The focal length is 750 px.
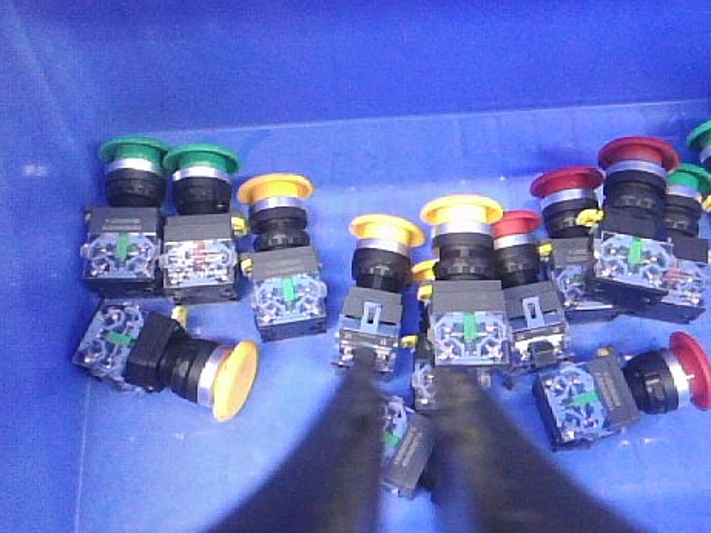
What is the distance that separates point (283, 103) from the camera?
1.345ft

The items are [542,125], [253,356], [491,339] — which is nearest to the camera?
[491,339]

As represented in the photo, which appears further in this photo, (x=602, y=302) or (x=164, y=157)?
(x=164, y=157)

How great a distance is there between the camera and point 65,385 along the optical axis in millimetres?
351

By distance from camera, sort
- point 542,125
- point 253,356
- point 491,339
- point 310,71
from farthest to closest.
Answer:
point 542,125 → point 310,71 → point 253,356 → point 491,339

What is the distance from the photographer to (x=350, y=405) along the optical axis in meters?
0.11

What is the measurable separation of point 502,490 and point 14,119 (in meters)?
0.29

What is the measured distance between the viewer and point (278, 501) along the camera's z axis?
86mm

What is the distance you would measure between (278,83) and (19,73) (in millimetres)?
122

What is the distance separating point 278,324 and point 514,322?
11.2 centimetres

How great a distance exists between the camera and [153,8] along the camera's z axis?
34.0 cm

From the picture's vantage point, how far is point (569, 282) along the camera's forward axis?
366 millimetres

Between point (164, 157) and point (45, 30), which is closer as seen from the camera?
point (45, 30)

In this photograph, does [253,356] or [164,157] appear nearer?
[253,356]

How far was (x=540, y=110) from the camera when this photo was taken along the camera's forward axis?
0.43m

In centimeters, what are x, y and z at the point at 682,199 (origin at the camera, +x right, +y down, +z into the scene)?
(16.6, -3.4, 37.4)

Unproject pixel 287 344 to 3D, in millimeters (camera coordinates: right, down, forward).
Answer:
(-34, 39, 382)

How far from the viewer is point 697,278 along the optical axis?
36.2 cm

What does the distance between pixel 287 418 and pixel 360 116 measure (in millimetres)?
171

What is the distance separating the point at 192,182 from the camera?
1.256 feet

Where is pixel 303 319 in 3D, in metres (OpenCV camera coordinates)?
(-0.025, 0.025, 0.363)

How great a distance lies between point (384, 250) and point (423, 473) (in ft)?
0.34

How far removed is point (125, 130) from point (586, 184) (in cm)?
24.3
